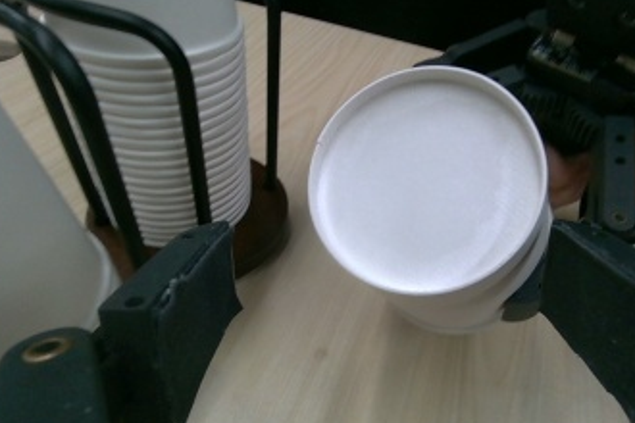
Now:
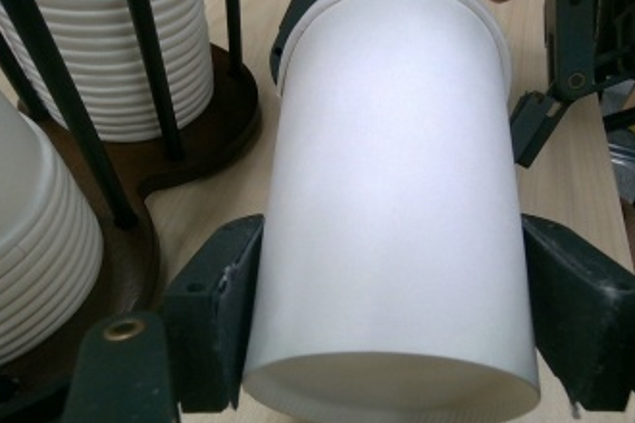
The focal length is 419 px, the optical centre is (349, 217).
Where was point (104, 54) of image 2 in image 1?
[162, 181]
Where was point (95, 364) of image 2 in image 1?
on the gripper
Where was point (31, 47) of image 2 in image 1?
[110, 193]
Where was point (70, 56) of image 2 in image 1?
[134, 182]
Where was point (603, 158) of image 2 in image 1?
hidden
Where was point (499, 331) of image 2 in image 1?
out of view
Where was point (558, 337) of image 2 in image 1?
on the gripper
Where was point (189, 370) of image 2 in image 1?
on the gripper
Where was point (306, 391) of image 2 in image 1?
out of view
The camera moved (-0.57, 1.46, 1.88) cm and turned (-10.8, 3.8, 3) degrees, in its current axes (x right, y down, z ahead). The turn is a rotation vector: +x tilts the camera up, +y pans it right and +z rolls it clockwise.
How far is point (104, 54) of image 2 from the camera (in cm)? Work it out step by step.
Match in image 1: (162, 181)
Lens distortion: small
Corrected for the turn = (162, 181) rotated by (10.8, -3.8, -3) degrees = (117, 108)
Disparity in y = 108 − 54 = 54 px
Pixels from centre = 108 − 217 = -109 px
Depth = (focal length × move down − pixels from centre × move ahead) ÷ disparity = (419 × 1.46 − (-109) × 1.88) ÷ 54 = (611.74 − (-204.92)) ÷ 54 = 816.66 ÷ 54 = 15.1 cm
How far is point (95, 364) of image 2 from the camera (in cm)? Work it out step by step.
Match in image 1: it moves with the camera, so can't triangulate
Estimated depth ≈ 5.5 cm
